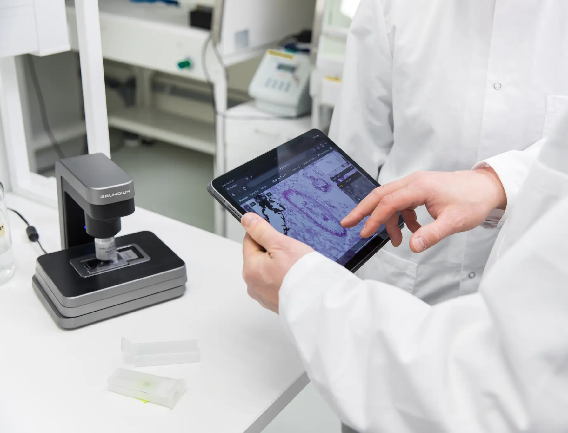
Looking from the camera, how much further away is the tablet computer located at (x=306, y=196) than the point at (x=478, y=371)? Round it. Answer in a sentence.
Compared with the point at (x=478, y=371), the tablet computer located at (x=306, y=196) is farther from the lens by 10 inches.

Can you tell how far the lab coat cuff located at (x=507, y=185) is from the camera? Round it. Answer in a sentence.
The distance between the lens and the lab coat cuff located at (x=507, y=185) is 41 inches.

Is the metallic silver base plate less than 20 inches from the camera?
no

